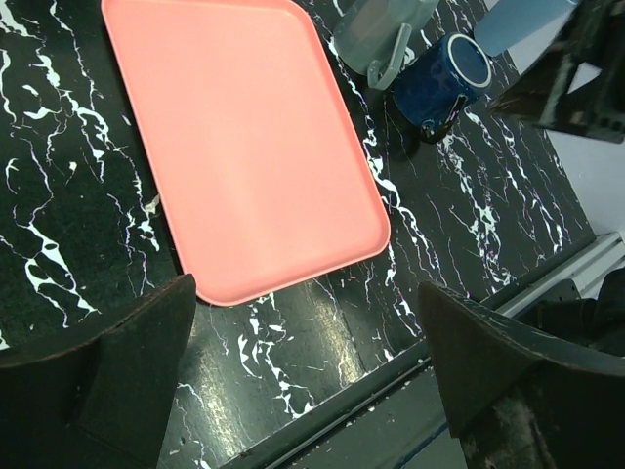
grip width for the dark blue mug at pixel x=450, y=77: 79 mm
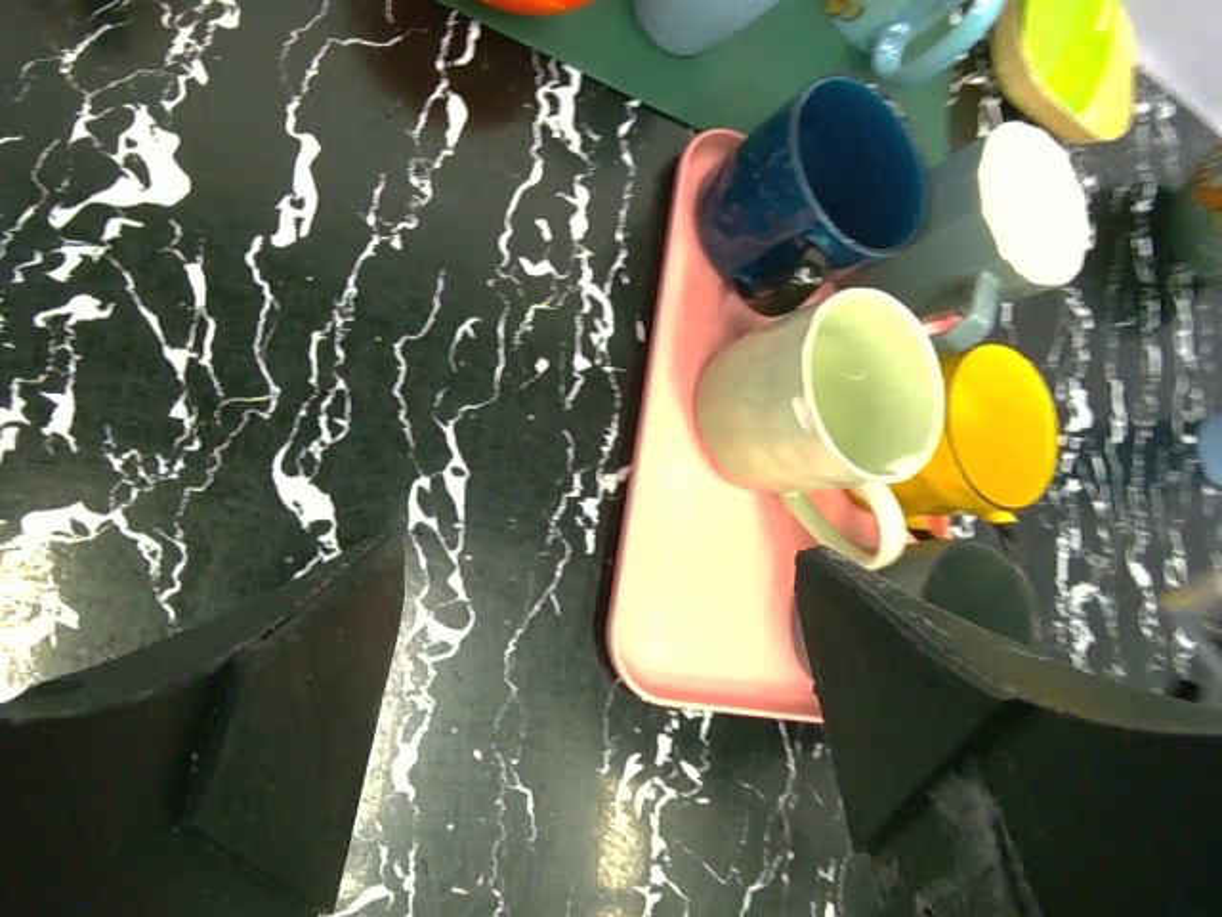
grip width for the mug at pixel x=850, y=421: 101 mm
